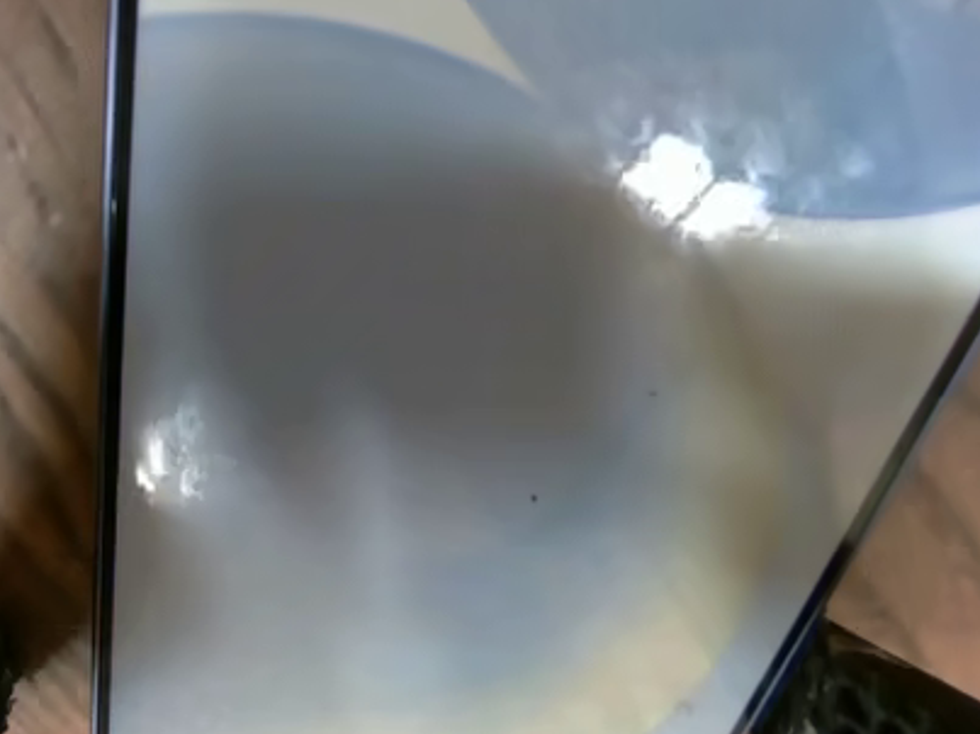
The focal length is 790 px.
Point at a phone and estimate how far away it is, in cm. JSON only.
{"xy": [579, 200], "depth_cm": 7.2}
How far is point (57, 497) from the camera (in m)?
0.09
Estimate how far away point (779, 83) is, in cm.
6.8
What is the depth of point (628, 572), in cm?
9.2
